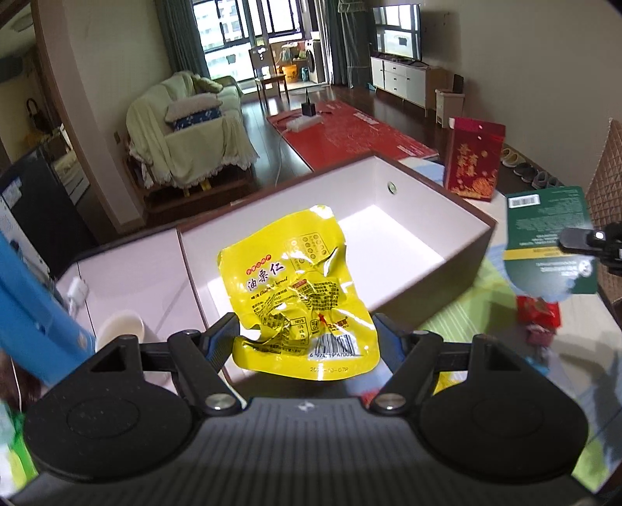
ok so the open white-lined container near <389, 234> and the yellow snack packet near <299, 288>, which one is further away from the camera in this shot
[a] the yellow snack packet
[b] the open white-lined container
b
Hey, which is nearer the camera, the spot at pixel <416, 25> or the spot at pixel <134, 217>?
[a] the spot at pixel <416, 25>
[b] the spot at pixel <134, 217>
b
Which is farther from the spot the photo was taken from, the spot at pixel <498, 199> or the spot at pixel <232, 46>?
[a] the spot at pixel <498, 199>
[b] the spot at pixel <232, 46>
b
